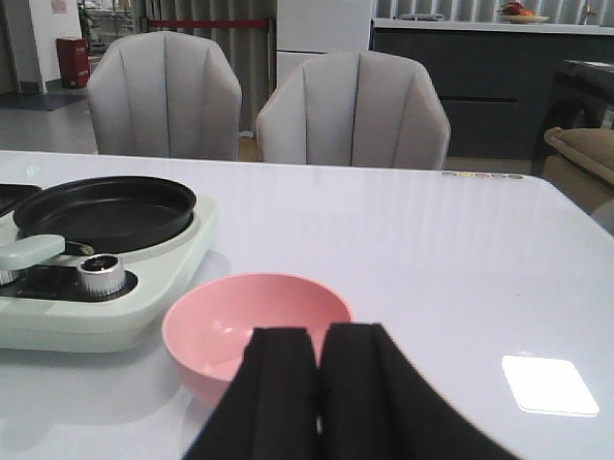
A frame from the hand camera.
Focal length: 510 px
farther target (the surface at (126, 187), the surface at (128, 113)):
the surface at (128, 113)
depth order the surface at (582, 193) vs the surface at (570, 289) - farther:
the surface at (582, 193)
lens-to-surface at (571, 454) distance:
0.335 m
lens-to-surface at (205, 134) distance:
1.774 m
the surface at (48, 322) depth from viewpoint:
0.361 m
